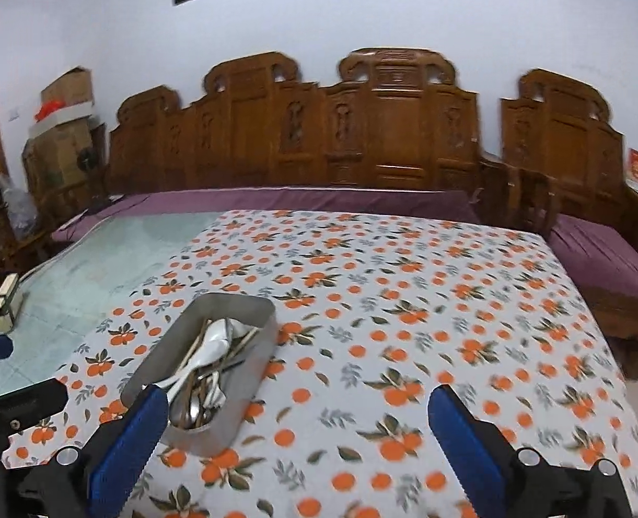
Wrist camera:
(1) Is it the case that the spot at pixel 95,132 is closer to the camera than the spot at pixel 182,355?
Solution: no
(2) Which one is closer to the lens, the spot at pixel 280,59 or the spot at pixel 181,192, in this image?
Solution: The spot at pixel 280,59 is nearer the lens.
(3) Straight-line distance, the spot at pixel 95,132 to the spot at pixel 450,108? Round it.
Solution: Approximately 2.2m.
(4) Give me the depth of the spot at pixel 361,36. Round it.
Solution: It's about 1.2m away.
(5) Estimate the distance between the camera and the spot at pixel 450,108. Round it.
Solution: About 1.2m.
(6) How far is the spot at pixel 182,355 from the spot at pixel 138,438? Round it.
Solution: Roughly 0.3m.
